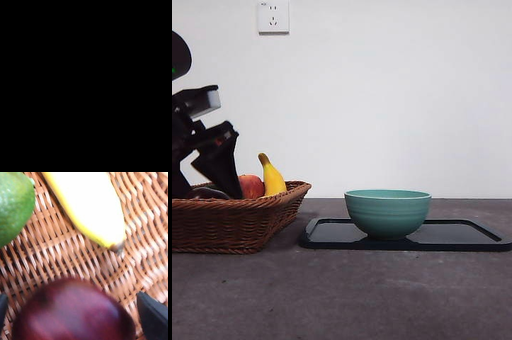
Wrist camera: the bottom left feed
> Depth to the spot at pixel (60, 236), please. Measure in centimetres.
Approximately 17.4 centimetres
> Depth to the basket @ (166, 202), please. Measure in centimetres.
Approximately 14.8 centimetres
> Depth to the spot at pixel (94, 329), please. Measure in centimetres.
Approximately 11.2 centimetres
